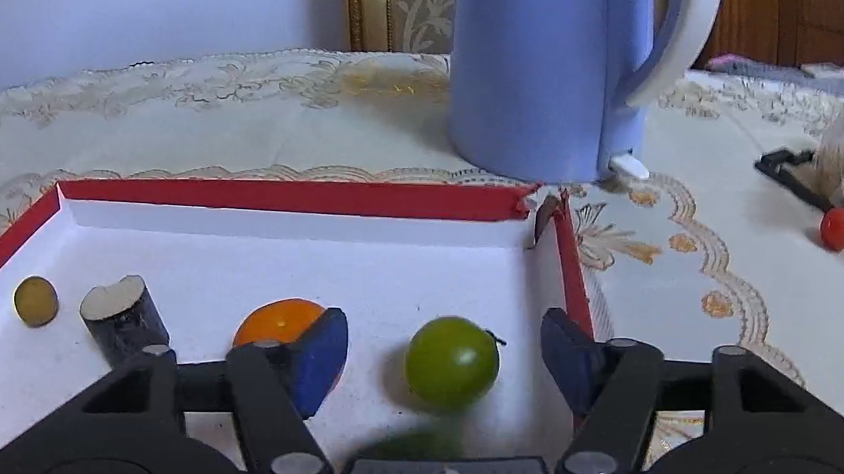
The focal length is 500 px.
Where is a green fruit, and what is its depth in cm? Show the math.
Location: (451, 360)
Edges: (408, 344), (491, 385)
Apparent span = √((491 − 408)² + (385 − 344)²) = 93 px
True span ≈ 3.3 cm
Distance = focal length × true span / apparent span = 500 × 3.3 / 93 = 17.7 cm
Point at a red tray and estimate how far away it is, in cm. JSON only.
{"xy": [291, 190], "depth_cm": 25.6}
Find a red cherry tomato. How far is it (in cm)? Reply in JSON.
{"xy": [839, 228], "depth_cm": 24.4}
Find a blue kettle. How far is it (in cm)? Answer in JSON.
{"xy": [578, 8], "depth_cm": 26.7}
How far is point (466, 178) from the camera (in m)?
0.329
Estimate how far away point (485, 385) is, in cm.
16.6
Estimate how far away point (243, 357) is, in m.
0.086
